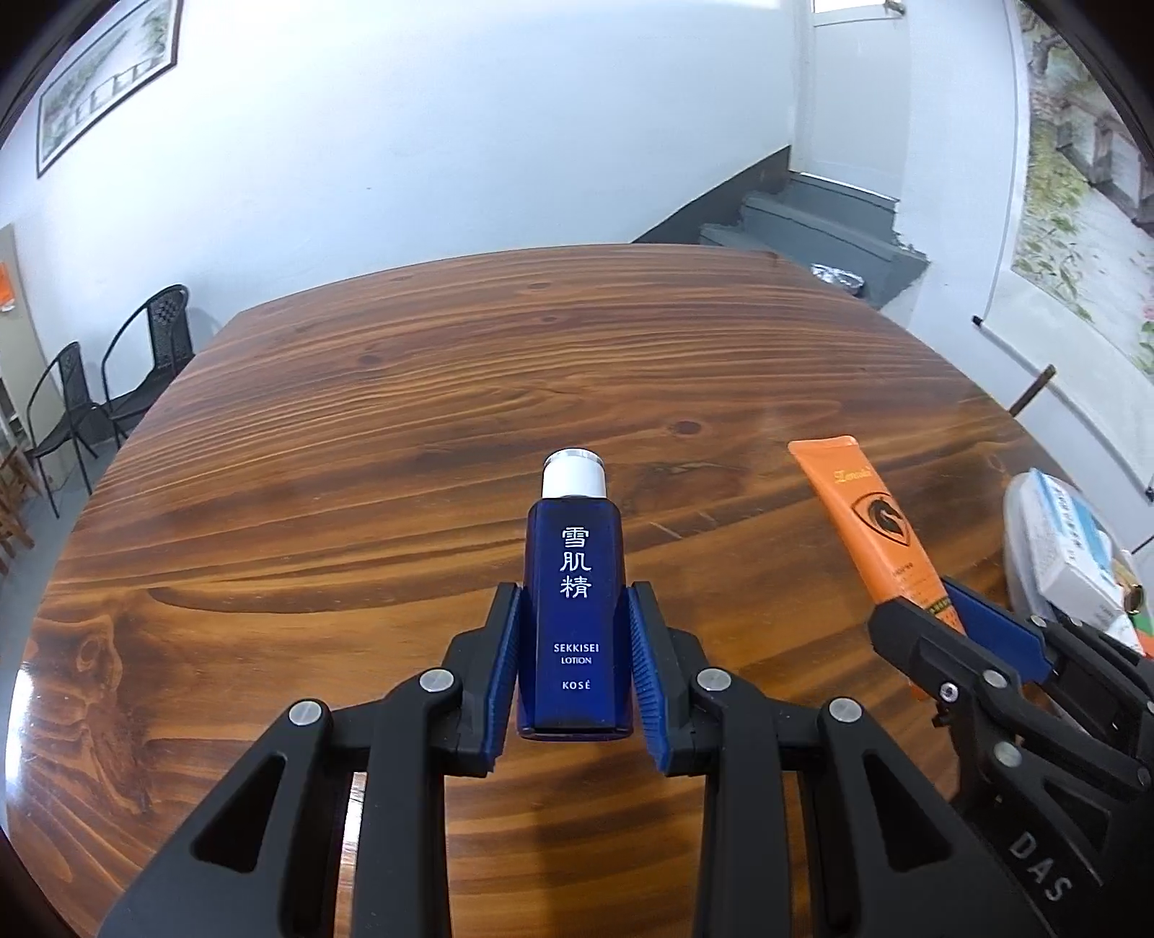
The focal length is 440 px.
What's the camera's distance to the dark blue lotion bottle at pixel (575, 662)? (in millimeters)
99 mm
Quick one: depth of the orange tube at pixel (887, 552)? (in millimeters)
107 mm
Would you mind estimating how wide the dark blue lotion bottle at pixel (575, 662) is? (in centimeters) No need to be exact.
3 cm
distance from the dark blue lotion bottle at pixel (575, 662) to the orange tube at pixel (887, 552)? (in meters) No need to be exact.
0.10 m
